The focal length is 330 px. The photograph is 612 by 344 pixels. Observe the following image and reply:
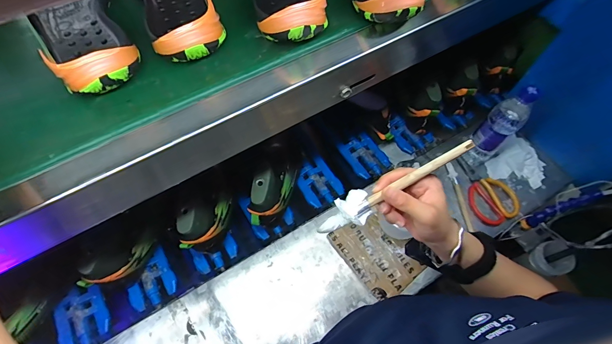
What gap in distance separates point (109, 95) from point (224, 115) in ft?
0.437

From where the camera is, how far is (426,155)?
2.725 ft

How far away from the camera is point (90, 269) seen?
57.0cm

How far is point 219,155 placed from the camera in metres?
0.778

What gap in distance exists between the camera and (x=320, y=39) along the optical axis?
0.428 meters

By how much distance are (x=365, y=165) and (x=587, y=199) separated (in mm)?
459

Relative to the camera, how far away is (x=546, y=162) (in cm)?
82.0

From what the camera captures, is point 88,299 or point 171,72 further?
point 88,299

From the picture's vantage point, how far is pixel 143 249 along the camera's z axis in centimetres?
67.4

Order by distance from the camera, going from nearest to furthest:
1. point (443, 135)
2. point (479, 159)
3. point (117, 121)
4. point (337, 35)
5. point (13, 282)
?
point (117, 121) < point (337, 35) < point (13, 282) < point (479, 159) < point (443, 135)

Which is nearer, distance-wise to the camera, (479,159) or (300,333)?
(300,333)

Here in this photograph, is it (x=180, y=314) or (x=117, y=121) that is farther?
(x=180, y=314)

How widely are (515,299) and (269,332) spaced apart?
45.2 centimetres

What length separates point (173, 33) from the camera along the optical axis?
1.152 feet

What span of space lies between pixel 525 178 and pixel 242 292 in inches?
27.85

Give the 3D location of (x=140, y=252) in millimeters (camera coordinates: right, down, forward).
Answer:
(-334, 163, 664)

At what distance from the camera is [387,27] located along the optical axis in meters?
0.442

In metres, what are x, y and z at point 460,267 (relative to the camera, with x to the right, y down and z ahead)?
(0.187, 0.116, 0.398)

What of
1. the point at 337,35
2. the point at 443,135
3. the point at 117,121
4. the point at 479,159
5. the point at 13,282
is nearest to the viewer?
the point at 117,121

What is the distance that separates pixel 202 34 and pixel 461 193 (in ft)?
2.078

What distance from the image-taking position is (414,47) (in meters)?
0.905

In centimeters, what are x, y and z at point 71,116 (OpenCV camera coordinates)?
(-26.4, -6.2, 37.0)

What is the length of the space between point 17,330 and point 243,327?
0.401 meters
